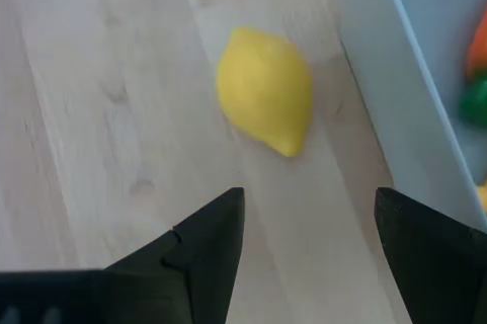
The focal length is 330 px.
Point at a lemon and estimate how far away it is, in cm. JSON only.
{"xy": [265, 91], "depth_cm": 13.6}
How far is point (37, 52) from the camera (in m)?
0.178
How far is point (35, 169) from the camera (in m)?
0.170
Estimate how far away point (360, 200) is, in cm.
16.7
